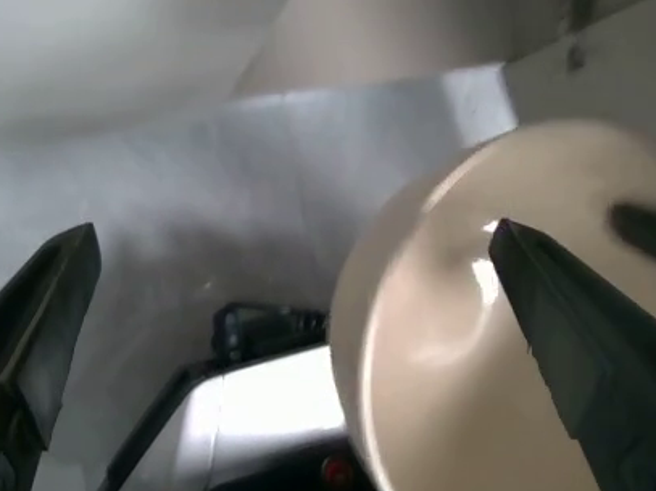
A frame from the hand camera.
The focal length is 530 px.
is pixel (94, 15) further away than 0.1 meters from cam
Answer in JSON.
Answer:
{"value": true}
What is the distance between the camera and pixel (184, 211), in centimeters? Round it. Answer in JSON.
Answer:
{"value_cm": 67}
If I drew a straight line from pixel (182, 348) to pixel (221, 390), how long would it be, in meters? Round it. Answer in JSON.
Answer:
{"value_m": 0.25}
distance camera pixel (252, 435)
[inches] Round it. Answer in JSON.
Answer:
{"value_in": 18}
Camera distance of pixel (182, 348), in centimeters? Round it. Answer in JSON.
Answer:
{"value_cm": 68}
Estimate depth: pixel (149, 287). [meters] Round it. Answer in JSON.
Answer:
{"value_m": 0.66}
